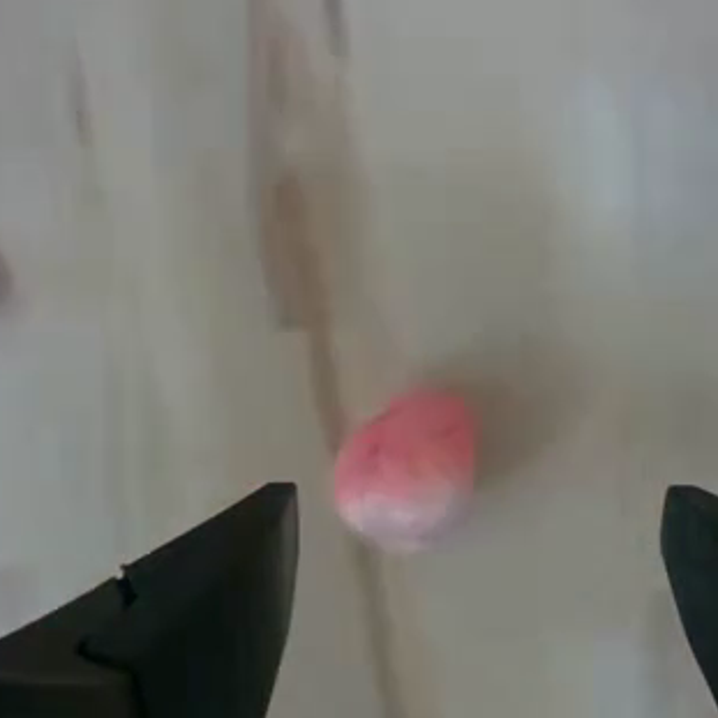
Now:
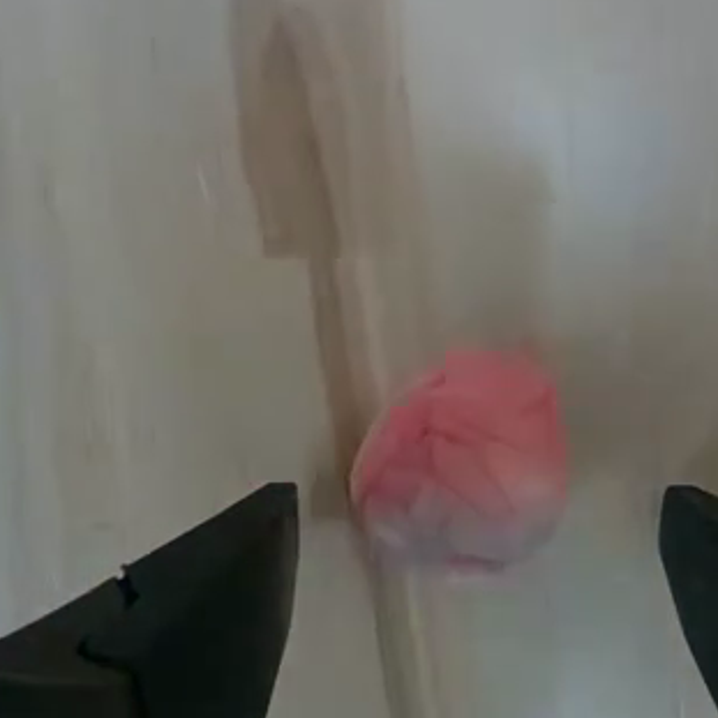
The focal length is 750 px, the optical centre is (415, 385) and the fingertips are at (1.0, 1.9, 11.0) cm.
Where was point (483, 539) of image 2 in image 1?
[412, 522]
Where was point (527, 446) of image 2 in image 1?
[440, 459]
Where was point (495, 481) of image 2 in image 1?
[420, 482]
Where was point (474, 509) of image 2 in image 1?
[406, 502]
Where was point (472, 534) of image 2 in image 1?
[404, 519]
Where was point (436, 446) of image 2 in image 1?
[382, 459]
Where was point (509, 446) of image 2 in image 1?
[428, 459]
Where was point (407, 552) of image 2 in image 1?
[365, 532]
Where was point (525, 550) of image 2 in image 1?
[442, 530]
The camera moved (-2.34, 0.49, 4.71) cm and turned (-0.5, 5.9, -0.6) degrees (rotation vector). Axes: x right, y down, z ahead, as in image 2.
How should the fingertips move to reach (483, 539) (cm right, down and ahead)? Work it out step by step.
Match in image 1: (412, 522)
Lens distortion: small
With the camera's turn undone = (412, 522) rotated by (0.5, -5.9, 0.6) degrees = (333, 516)
Parallax in x = 333 - 483 = -150 px
Pixels from centre = 333 - 415 = -82 px
Depth = (focal length * move right - pixels from centre * move ahead) / parallax = (750 * (-2.34) - (-82) * 4.71) / (-150) = (-1755 - (-386.22)) / (-150) = -1368.78 / (-150) = 9.1 cm
Right of the camera = (x - centre x) * depth / focal length = (483 - 415) * 9.1 / 750 = 0.8 cm
Down from the camera = (y - centre y) * depth / focal length = (539 - 385) * 9.1 / 750 = 1.9 cm
From the fingertips = (right, down, depth) - fingertips = (0.8, 1.9, 9.1) - (1.0, 1.9, 11.0) = (-0.2, 0.0, -1.9) cm
Is that point where the fingertips would close? yes
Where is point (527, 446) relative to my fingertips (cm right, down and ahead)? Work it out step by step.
Match in image 1: (440, 459)
Lens distortion: small
With the camera's turn undone = (440, 459) rotated by (0.5, -5.9, 0.6) degrees = (362, 452)
Parallax in x = 362 - 527 = -165 px
Pixels from centre = 362 - 415 = -53 px
Depth = (focal length * move right - pixels from centre * move ahead) / parallax = (750 * (-2.34) - (-53) * 4.71) / (-165) = (-1755 - (-249.63)) / (-165) = -1505.37 / (-165) = 9.1 cm
Right of the camera = (x - centre x) * depth / focal length = (527 - 415) * 9.1 / 750 = 1.4 cm
Down from the camera = (y - centre y) * depth / focal length = (446 - 385) * 9.1 / 750 = 0.7 cm
From the fingertips = (right, down, depth) - fingertips = (1.4, 0.7, 9.1) - (1.0, 1.9, 11.0) = (0.4, -1.2, -1.9) cm
Is that point where the fingertips would close? maybe
